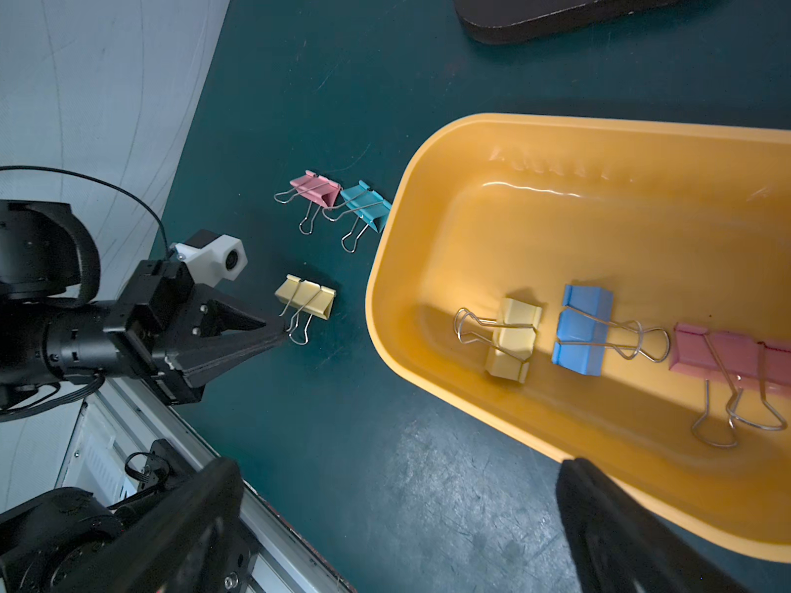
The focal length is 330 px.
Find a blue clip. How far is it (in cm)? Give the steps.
Location: (368, 204)
Endpoints: (340, 192), (368, 227)
Apparent size = √((368 − 340)² + (227 − 192)²) = 45 px
True size ≈ 4.3 cm
Distance = focal length × true size / apparent size = 330 × 4.3 / 45 = 31.5 cm
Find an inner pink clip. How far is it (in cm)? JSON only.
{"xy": [740, 351], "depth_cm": 18.1}
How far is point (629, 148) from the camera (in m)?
0.185
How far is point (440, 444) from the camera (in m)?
0.259
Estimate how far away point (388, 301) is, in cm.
24.5
